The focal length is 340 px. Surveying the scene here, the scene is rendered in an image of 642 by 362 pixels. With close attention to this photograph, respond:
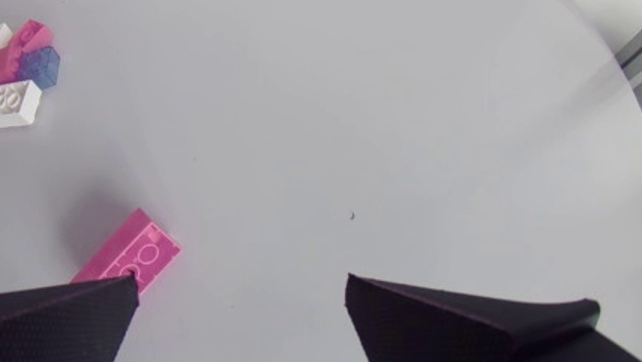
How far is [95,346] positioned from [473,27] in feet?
1.401

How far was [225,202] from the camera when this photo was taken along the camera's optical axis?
0.796 ft

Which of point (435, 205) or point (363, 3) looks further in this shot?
point (363, 3)

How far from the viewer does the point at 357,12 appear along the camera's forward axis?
1.031 feet

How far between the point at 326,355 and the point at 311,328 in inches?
0.91

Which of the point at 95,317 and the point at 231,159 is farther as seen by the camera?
the point at 231,159

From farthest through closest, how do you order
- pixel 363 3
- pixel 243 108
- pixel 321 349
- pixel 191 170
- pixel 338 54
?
pixel 363 3 → pixel 338 54 → pixel 243 108 → pixel 191 170 → pixel 321 349

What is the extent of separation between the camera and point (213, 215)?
239 mm

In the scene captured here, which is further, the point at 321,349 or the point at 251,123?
the point at 251,123

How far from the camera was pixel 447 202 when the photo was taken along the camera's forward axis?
0.911ft

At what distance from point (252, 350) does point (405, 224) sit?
0.148 metres

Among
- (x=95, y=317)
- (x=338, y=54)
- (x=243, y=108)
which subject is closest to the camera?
(x=95, y=317)

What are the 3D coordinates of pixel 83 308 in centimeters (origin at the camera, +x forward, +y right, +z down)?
(6.4, -5.6, 3.1)

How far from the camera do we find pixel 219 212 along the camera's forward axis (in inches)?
9.44

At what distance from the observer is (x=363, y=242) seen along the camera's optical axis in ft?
0.832

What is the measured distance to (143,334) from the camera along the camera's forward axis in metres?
0.194

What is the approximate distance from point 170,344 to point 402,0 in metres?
0.387

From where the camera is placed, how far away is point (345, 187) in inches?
10.36

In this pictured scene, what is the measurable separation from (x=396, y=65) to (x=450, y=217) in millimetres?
144

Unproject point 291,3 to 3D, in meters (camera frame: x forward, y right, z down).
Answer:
(0.303, -0.021, -0.173)

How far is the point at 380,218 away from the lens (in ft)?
0.858

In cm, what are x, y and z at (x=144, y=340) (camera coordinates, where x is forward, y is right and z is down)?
(19.1, -11.5, 10.9)
